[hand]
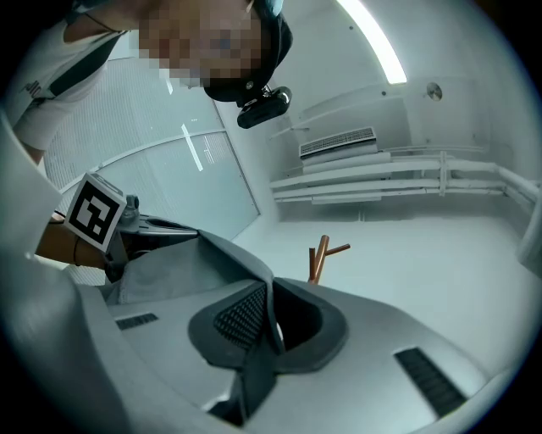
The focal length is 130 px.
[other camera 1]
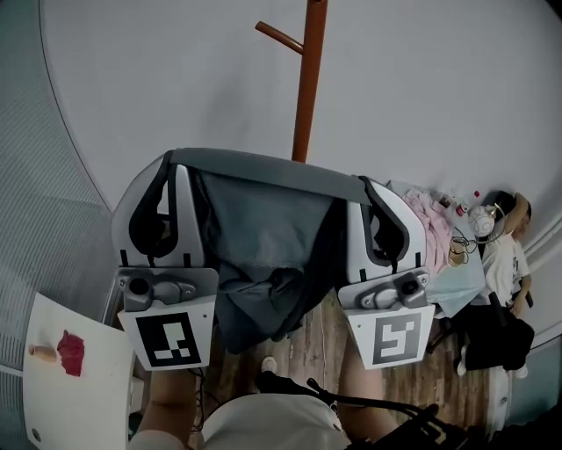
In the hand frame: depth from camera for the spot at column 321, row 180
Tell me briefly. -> That's 49.5 inches.
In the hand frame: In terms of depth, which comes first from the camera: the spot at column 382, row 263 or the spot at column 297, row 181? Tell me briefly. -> The spot at column 382, row 263 sits closer.
